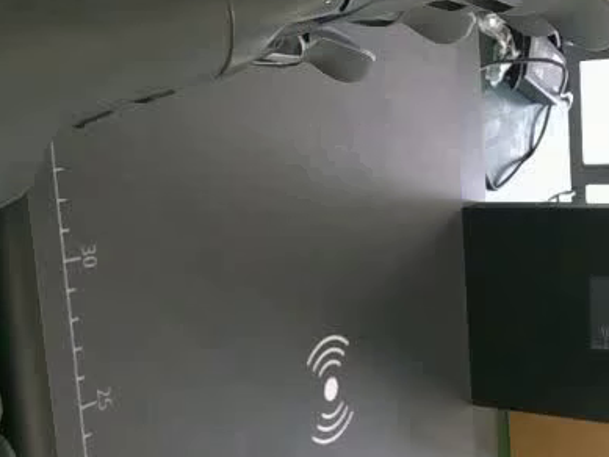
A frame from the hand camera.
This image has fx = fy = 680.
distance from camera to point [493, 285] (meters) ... 0.470
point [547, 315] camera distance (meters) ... 0.447
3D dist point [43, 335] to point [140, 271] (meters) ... 0.041
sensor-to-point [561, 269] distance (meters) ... 0.438
